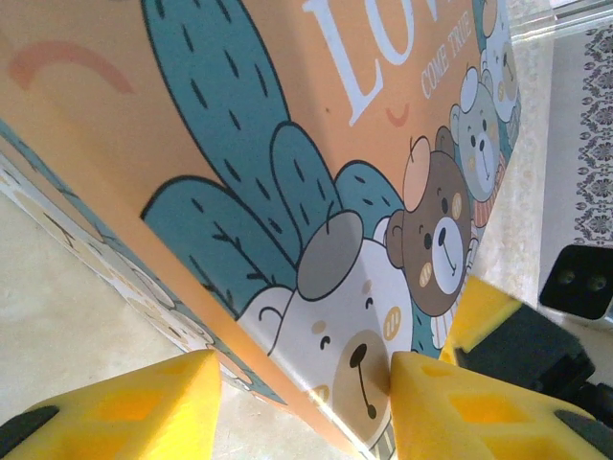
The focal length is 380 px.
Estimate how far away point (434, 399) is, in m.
0.068
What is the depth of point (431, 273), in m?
0.109
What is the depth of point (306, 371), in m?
0.070
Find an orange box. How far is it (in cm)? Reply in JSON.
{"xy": [275, 172], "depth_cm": 6.3}
